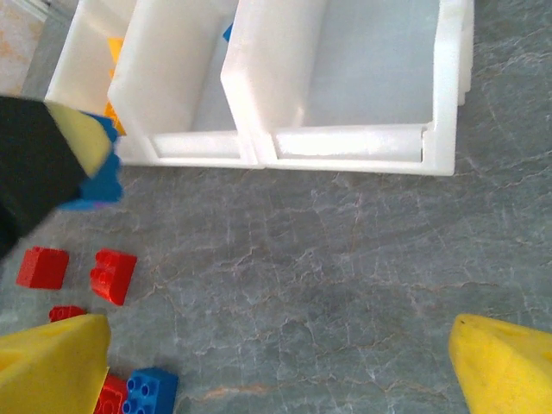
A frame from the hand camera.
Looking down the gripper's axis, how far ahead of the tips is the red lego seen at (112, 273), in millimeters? Roughly 177 mm.
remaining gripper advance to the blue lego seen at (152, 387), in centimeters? The blue lego seen at (152, 387): 9.4 cm.
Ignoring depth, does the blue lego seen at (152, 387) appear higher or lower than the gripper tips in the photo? The blue lego seen at (152, 387) is lower in the photo.
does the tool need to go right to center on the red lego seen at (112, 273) nope
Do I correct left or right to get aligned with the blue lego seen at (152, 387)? For the blue lego seen at (152, 387), it's left.
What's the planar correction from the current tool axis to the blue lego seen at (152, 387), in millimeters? Shift 94 mm to the left and 157 mm down.
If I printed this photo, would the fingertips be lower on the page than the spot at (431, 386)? Nope.
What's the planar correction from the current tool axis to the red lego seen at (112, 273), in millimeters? To center the red lego seen at (112, 273) on the tool axis, the gripper moves 152 mm to the left and 117 mm down.
